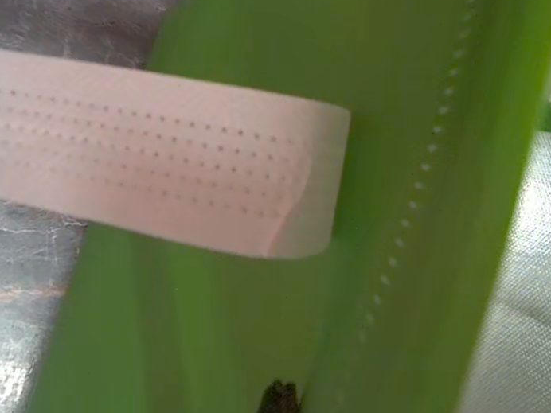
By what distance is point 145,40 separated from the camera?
0.287 m

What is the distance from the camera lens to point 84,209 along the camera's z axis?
10.7cm

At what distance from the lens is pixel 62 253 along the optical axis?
0.969 ft

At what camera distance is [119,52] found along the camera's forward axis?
0.284 meters

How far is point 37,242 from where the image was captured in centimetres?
29.0
